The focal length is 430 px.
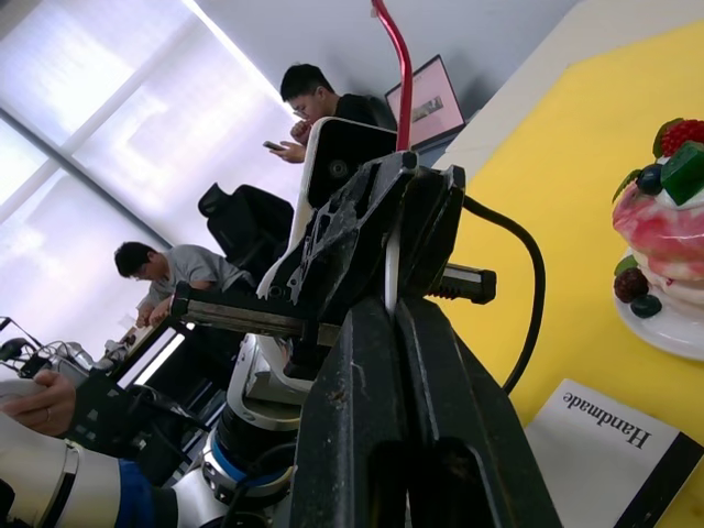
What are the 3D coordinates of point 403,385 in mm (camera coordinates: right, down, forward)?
(8, 19, 68)

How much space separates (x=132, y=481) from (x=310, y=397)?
0.265m

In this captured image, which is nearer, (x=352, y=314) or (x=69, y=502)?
(x=352, y=314)

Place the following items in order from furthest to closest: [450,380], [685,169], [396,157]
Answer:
[685,169] > [396,157] > [450,380]

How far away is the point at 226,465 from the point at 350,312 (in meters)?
0.258

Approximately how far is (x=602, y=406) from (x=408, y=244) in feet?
0.589

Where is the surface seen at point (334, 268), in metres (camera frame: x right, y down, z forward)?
(-0.005, 0.000, 0.110)

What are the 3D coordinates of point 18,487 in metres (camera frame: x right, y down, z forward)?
(-0.175, 0.114, 0.223)

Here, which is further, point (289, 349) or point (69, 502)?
point (69, 502)

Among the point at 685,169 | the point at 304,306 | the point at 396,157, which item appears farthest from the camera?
the point at 685,169

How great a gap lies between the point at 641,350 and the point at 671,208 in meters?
0.079

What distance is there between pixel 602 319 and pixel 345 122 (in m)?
0.198

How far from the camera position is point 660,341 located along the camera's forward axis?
0.218m

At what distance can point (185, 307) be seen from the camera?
0.110 metres

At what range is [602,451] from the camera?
19.9cm

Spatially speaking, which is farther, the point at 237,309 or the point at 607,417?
the point at 607,417

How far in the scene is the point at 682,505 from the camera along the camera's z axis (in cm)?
17.2

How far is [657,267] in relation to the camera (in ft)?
0.730

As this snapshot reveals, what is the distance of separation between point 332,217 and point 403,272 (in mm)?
28

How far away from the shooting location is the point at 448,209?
0.091 meters

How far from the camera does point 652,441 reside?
0.188m

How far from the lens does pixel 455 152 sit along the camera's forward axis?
695 mm

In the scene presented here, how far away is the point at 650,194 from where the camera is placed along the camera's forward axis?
216mm
